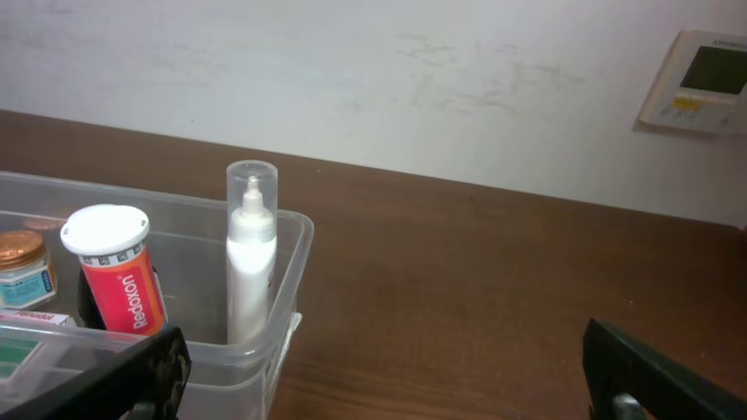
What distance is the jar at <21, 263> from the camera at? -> 0.275 meters
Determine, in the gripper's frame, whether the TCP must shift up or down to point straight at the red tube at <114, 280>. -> down
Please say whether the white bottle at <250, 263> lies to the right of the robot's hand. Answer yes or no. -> no
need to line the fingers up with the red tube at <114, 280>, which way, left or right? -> left
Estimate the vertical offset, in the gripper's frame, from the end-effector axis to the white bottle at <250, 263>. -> down by 0.057 meters
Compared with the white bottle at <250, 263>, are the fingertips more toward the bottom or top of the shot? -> bottom
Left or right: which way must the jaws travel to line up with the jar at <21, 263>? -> left
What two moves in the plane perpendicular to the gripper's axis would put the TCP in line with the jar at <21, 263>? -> left by 0.257 meters; down by 0.079 meters
